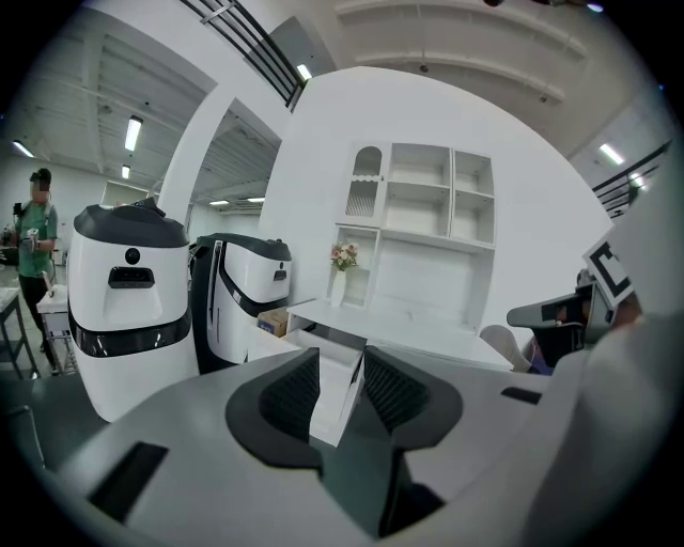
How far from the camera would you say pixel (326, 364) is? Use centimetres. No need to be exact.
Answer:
40 cm.
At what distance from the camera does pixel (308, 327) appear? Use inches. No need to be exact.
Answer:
36 in.
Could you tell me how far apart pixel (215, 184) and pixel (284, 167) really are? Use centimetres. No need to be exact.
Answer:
379 cm.
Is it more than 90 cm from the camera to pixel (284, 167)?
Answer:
Yes.
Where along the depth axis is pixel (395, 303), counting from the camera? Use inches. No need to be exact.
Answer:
44 in.
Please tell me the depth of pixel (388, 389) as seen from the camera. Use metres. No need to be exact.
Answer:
0.08 m.
